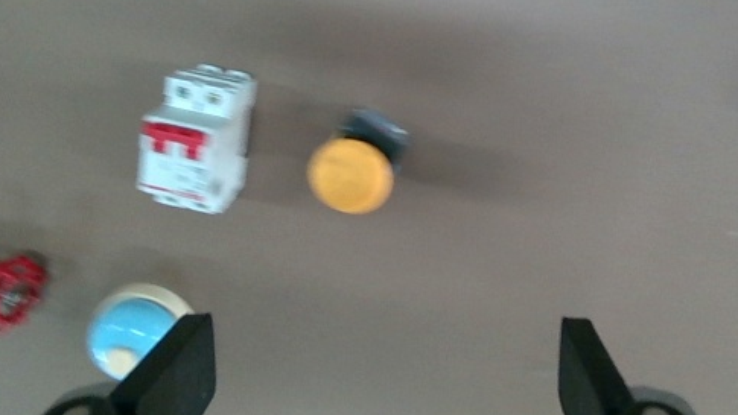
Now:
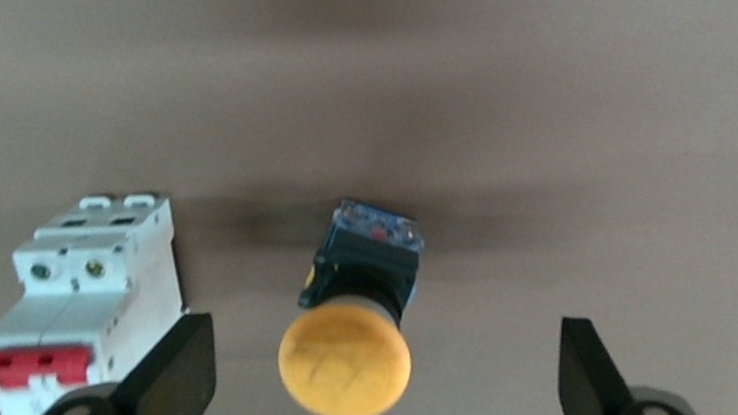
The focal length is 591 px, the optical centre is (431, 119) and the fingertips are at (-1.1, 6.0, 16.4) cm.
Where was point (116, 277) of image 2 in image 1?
[225, 107]
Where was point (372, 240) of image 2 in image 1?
[377, 130]
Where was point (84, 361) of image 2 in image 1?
[205, 141]
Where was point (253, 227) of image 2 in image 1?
[302, 112]
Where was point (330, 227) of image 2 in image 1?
[352, 115]
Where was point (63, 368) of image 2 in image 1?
[191, 142]
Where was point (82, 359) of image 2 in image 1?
[204, 140]
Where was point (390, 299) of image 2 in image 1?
[385, 153]
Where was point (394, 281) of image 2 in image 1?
[388, 151]
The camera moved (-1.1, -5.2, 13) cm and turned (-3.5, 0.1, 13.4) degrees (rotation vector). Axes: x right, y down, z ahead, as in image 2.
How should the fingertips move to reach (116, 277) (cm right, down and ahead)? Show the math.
Match in image 1: (225, 107)
Lens distortion: small
Corrected for the turn = (225, 107) rotated by (3.5, -0.1, -13.4) degrees = (222, 119)
Parallax in y = 119 - 277 = -158 px
Pixels from centre = 119 - 119 = 0 px
Depth = (focal length * move down - pixels from centre * move ahead) / parallax = (591 * (-5.2) - 0 * 13) / (-158) = (-3073.2 - 0) / (-158) = -3073.2 / (-158) = 19.5 cm
Right of the camera ≈ -10.6 cm
Down from the camera ≈ 5.3 cm
From the fingertips = (right, down, depth) - fingertips = (-10.6, 5.3, 19.5) - (-1.1, 6.0, 16.4) = (-9.5, -0.7, 3.1) cm
Between the fingers? no
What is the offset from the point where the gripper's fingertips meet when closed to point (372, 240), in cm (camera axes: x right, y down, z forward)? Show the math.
Match in image 1: (377, 130)
Lens distortion: small
Corrected for the turn = (377, 130) rotated by (3.5, -0.1, -13.4) degrees = (376, 107)
Parallax in y = 107 - 240 = -133 px
Pixels from centre = 107 - 119 = -12 px
Depth = (focal length * move down - pixels from centre * move ahead) / parallax = (591 * (-5.2) - (-12) * 13) / (-133) = (-3073.2 - (-156)) / (-133) = -2917.2 / (-133) = 21.9 cm
Right of the camera = (x - centre x) * depth / focal length = (372 - 431) * 21.9 / 591 = -2.2 cm
Down from the camera = (y - centre y) * depth / focal length = (240 - 119) * 21.9 / 591 = 4.5 cm
From the fingertips = (right, down, depth) - fingertips = (-2.2, 4.5, 21.9) - (-1.1, 6.0, 16.4) = (-1.1, -1.5, 5.5) cm
Between the fingers? no
